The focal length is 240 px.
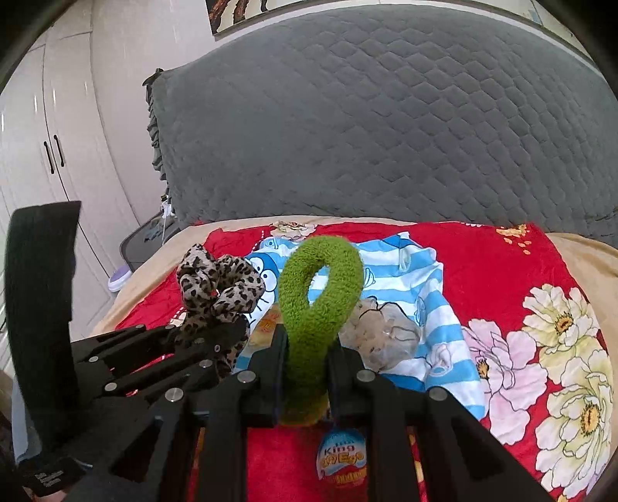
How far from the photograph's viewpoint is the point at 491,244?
326mm

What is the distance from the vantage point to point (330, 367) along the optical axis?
0.09 m

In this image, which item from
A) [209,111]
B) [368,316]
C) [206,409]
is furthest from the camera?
[209,111]

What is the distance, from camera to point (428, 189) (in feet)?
1.53

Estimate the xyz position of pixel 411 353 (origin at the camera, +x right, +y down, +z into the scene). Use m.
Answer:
(0.114, 0.092, 0.232)

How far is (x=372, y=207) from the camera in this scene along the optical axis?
21.08 inches

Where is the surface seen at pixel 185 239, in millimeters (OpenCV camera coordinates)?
(-362, -87, 628)

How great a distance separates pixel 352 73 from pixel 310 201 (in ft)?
1.12

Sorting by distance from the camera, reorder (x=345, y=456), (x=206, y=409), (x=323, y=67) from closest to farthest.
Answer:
(x=206, y=409) → (x=345, y=456) → (x=323, y=67)

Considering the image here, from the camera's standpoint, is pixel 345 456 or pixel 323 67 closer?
pixel 345 456

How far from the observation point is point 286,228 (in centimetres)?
52.0

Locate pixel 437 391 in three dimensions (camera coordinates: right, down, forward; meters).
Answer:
(0.044, 0.042, 0.065)

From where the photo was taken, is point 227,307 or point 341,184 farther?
point 341,184

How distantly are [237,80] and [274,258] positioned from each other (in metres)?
0.50

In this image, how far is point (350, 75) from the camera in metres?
0.39

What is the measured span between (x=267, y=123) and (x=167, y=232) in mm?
583

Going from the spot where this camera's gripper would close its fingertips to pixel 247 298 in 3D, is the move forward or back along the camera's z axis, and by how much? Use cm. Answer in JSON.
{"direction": "forward", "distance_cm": 3.9}

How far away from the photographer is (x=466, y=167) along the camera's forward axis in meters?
0.41

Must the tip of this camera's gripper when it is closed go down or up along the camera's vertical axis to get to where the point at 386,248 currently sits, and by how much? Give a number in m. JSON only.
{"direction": "up", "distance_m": 0.067}

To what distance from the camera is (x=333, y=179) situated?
1.748 feet

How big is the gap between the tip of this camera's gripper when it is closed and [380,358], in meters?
0.13

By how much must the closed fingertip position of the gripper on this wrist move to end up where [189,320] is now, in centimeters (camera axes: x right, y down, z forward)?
(-7.9, -0.3, 1.0)

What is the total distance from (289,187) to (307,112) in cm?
19.9

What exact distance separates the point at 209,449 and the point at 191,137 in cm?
77.1

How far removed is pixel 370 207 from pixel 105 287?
1509 millimetres

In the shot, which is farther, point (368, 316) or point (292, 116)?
point (292, 116)

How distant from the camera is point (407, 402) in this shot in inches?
2.64
